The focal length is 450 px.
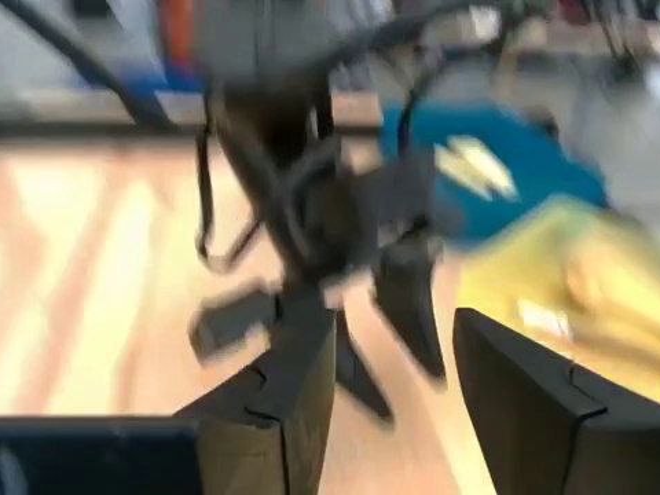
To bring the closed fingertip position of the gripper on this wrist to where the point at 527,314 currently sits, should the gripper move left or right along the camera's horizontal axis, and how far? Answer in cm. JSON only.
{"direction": "right", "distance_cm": 15.1}

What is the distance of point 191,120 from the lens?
61.9 centimetres

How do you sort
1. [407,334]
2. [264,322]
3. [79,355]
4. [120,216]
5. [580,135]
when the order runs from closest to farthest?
[264,322]
[407,334]
[79,355]
[120,216]
[580,135]

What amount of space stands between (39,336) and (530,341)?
1.134ft

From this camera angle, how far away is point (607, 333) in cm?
35.0

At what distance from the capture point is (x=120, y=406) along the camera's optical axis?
11.05 inches

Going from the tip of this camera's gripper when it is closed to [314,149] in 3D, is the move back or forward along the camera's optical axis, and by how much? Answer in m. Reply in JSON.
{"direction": "forward", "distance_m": 0.109}

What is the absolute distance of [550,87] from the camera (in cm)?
361.0

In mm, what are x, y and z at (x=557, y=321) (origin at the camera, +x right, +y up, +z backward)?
(192, -62, -362)

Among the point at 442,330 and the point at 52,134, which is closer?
the point at 442,330

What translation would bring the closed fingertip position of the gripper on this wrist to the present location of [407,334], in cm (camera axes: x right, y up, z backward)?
(3.2, -3.4, -15.7)

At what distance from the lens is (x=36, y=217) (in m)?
0.44

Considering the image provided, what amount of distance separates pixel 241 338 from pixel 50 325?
0.687ft

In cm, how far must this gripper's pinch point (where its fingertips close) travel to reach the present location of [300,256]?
13.0

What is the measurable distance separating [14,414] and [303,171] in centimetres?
22.9

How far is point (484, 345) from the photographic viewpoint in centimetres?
8.3

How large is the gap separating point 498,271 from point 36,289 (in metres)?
0.37

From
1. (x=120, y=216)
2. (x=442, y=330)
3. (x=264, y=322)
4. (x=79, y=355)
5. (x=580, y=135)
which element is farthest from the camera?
(x=580, y=135)

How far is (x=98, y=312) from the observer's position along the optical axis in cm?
34.5

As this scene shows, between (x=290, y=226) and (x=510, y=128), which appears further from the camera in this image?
(x=510, y=128)

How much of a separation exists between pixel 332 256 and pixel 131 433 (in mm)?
199

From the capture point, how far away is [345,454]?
0.869 feet

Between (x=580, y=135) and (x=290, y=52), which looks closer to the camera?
(x=290, y=52)

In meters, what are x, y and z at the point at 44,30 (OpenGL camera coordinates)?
(-0.309, 0.235, -0.491)

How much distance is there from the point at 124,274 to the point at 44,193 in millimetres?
180

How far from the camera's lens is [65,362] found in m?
0.30

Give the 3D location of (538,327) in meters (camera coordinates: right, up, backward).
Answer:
(0.171, -0.066, -0.352)
